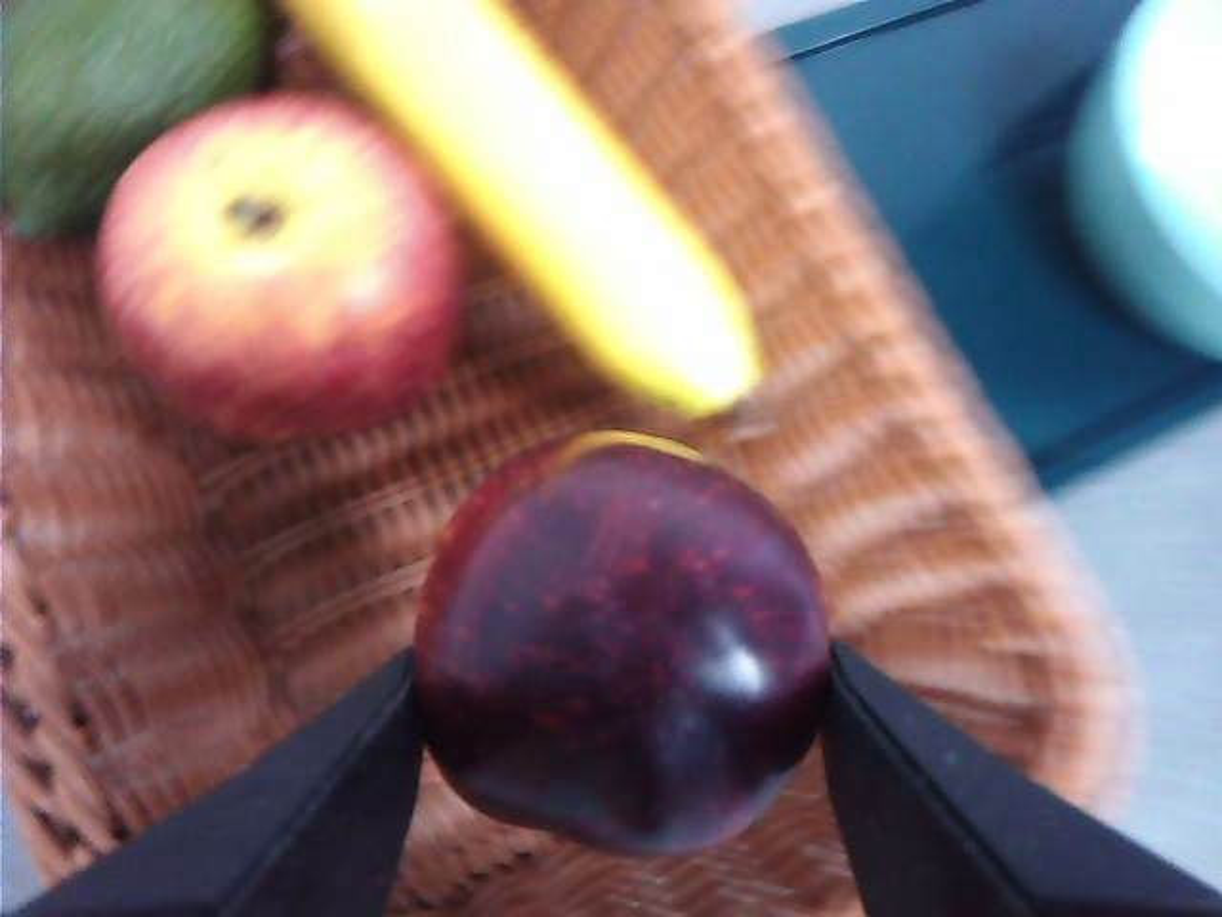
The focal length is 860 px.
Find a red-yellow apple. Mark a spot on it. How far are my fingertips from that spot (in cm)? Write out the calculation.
Where the fingertips would meet: pixel (632, 668), depth ≈ 12.3 cm
Red-yellow apple: pixel (277, 258), depth ≈ 16.1 cm
Forward = object depth - fingertip depth = 16.1 - 12.3 = 3.8 cm
Right of the fingertips ≈ -6.5 cm
Down from the fingertips ≈ -6.7 cm
Total distance = sqrt(forward^2 + right^2 + down^2) = sqrt(3.8^2 + (-6.5)^2 + (-6.7)^2) = 10.1 cm
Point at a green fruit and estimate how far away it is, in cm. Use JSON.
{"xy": [115, 79], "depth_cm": 18.4}
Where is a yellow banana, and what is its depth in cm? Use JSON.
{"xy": [545, 213], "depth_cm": 19.9}
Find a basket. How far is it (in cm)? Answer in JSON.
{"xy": [955, 575], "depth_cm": 19.0}
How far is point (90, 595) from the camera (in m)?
0.17
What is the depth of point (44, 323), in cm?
19.4
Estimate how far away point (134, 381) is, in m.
0.21
